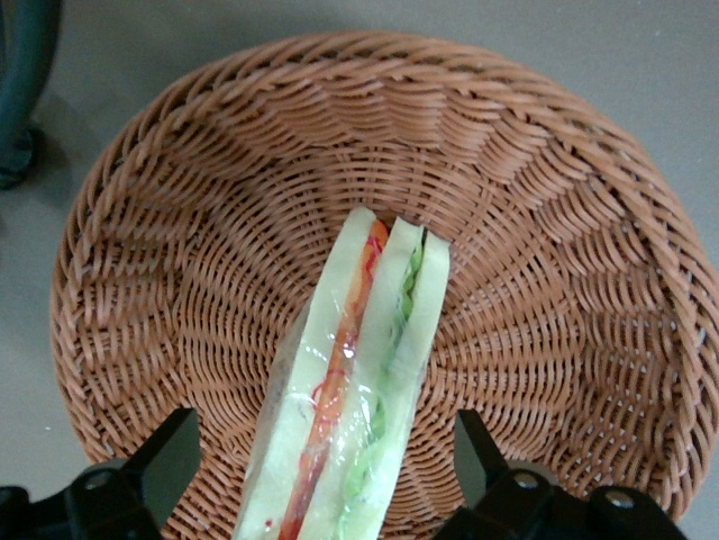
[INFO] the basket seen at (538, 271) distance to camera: 20.7 cm
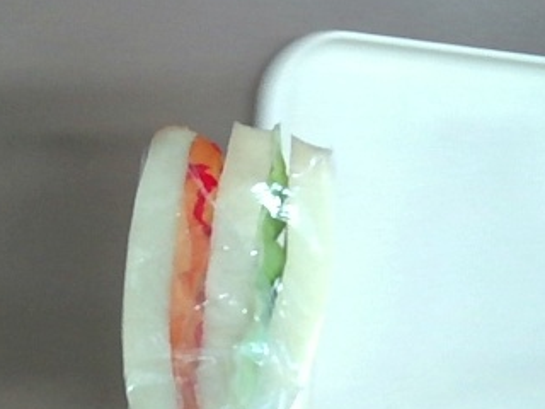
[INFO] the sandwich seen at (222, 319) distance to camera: 13.8 cm
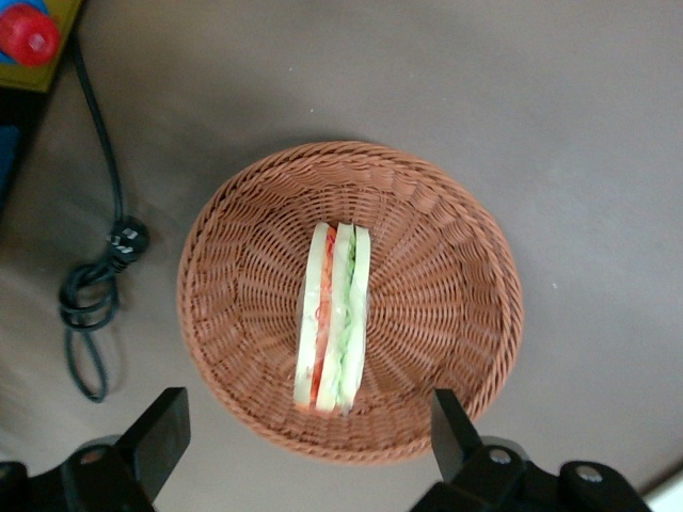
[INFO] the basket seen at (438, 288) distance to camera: 38.0 cm
